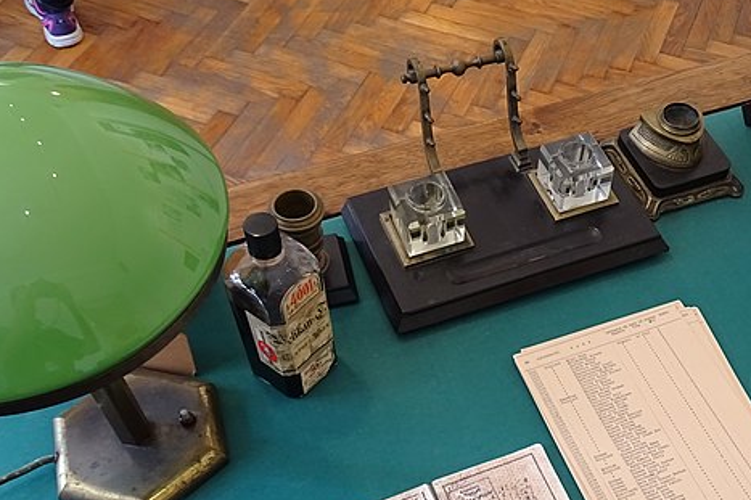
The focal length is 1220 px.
Looking through the camera, the spot at (365, 370) is about 4.3 feet away.
The actual distance between the ink bottle near (280, 307) and the metal pen rest stand near (494, 216) is close to 1.1 feet.
Measured in 3D, the distance from the spot at (365, 370) to the spot at (21, 179) is 1.6 feet.
